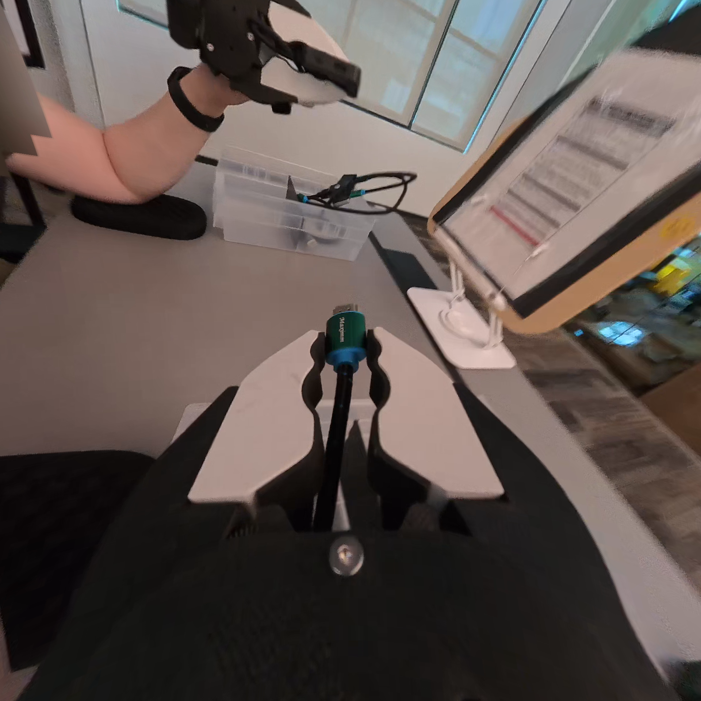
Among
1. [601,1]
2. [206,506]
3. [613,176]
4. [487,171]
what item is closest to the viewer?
[206,506]

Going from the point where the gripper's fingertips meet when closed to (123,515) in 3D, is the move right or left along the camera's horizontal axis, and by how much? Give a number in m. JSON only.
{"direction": "left", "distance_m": 0.045}

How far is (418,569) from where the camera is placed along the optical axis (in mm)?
48

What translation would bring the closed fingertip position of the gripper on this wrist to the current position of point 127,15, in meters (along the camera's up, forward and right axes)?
(2.123, 1.723, -1.415)

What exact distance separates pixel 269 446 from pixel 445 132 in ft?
12.32

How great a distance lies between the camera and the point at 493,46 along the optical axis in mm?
2553

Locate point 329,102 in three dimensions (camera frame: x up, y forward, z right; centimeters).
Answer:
(27.6, 32.6, -2.4)

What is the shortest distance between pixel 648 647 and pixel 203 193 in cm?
94.8

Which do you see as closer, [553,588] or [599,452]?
[553,588]

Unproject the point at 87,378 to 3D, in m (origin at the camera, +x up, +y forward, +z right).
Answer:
(-0.028, 0.296, -0.265)

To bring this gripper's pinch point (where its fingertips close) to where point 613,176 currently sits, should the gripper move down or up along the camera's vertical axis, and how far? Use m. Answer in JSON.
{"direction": "up", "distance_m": 0.201}

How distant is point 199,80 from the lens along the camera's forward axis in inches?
14.06

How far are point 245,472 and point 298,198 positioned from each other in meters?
0.63

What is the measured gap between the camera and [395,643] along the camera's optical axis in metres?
0.04

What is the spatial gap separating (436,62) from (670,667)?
11.787ft

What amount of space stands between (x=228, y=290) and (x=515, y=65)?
3.68 m

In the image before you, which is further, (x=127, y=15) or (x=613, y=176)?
(x=127, y=15)

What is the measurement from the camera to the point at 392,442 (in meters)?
0.07

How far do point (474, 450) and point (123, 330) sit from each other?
1.341ft

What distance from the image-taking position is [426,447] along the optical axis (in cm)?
7.4

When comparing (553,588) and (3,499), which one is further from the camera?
(3,499)

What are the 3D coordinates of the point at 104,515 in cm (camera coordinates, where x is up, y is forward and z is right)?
(-12.1, 21.6, -18.0)

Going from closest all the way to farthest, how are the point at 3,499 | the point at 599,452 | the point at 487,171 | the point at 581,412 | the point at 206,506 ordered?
the point at 206,506 → the point at 3,499 → the point at 487,171 → the point at 599,452 → the point at 581,412

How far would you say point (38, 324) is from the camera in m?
0.32

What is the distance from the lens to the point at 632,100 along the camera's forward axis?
356mm

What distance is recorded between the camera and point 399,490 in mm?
70

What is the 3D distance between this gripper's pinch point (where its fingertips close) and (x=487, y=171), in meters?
0.52
